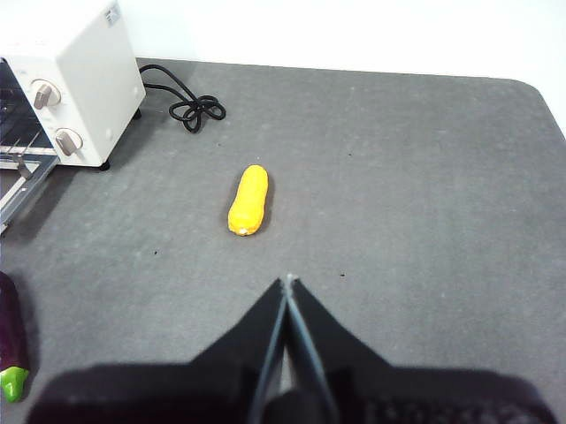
Along the camera's viewing axis, the ridged yellow corn @ x=248, y=200 is 21 inches out.
